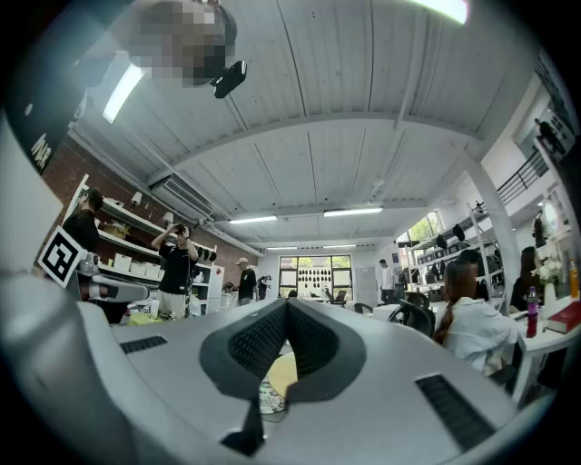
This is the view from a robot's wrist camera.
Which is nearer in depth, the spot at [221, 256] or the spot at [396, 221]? The spot at [396, 221].
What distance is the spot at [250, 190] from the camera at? 2.77 m.
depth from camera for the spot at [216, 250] 4.25 m.
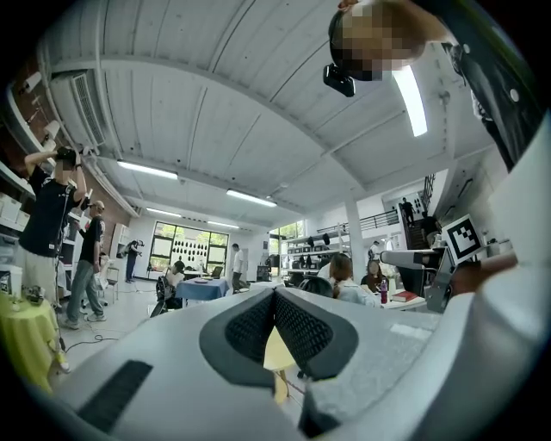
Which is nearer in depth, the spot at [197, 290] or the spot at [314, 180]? The spot at [197, 290].
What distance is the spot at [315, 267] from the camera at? 3.21 m.
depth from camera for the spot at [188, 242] 5.17 m.
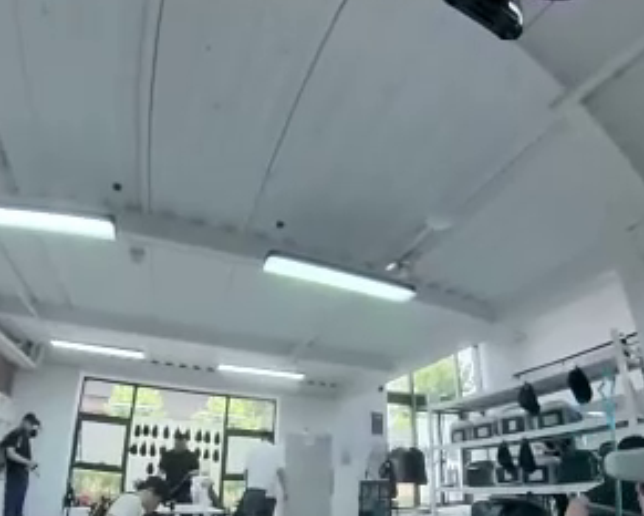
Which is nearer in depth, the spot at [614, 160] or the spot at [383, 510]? The spot at [614, 160].
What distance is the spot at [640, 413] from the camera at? 1.46 m.
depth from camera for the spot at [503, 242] 2.65 m.
